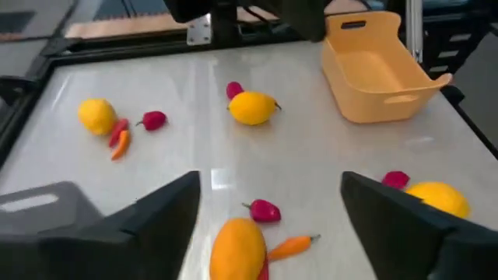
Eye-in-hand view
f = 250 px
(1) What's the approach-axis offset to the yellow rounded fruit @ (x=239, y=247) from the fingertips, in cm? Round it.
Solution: around 10 cm
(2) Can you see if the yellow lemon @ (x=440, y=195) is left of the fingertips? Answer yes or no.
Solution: no
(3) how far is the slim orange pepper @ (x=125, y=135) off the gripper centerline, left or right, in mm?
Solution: left 209 mm
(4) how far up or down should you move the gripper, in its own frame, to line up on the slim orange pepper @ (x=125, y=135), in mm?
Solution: down 70 mm
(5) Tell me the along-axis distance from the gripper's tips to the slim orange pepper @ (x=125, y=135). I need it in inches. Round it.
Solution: around 11 in
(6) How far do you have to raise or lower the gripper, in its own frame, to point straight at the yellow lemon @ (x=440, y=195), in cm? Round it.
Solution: down 9 cm
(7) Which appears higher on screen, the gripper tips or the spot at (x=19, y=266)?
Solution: the gripper tips
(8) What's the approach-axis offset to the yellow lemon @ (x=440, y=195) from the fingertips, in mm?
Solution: around 140 mm
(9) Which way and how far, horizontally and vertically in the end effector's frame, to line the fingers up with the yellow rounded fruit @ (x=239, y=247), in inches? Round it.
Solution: left 1 in, down 5 in
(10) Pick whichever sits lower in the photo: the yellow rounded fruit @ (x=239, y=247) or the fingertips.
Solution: the yellow rounded fruit @ (x=239, y=247)
